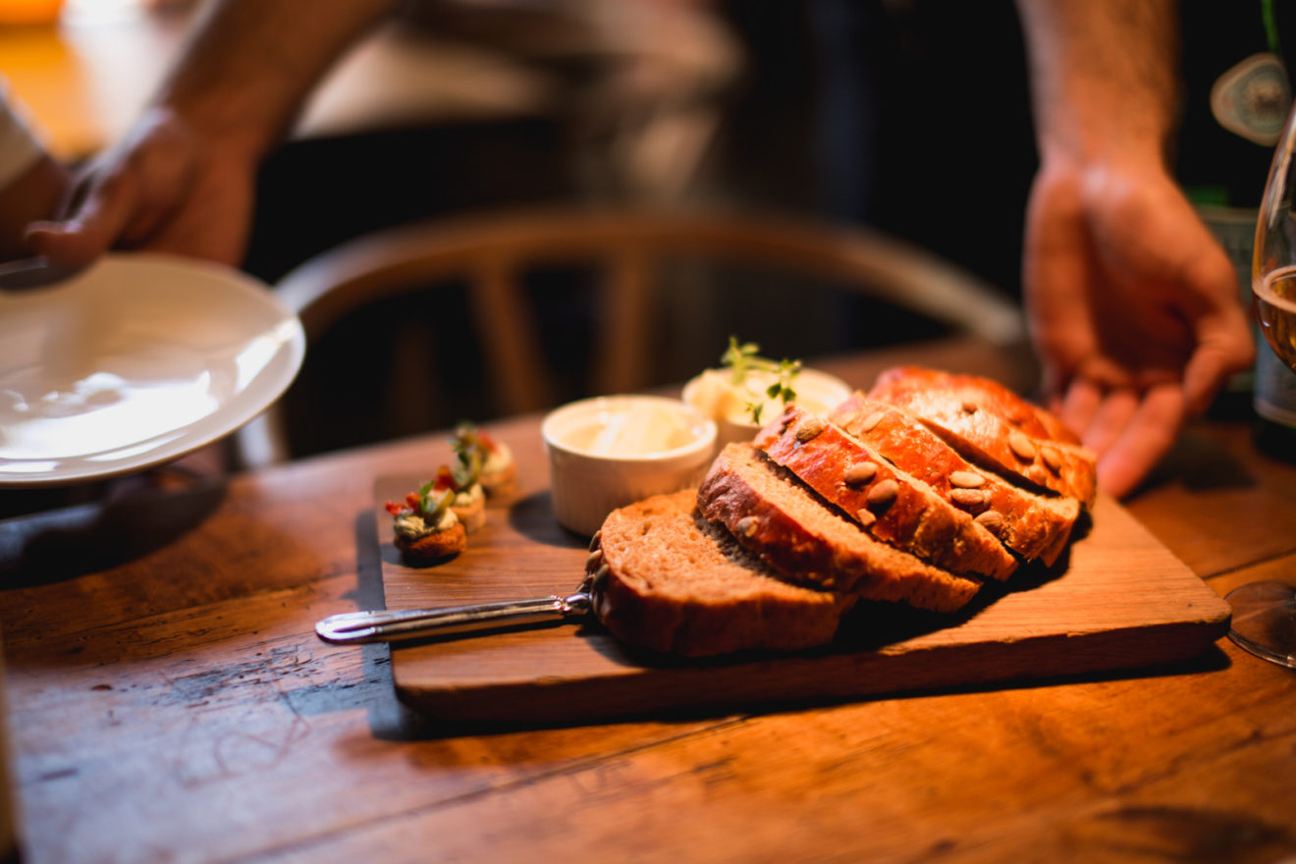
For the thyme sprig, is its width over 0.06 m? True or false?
false

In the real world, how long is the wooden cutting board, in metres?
approximately 0.315 m

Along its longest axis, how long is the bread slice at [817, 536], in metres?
approximately 0.107 m

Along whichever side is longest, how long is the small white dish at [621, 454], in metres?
approximately 0.075 m

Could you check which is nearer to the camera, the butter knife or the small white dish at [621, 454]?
the butter knife

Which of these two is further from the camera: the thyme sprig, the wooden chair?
the wooden chair

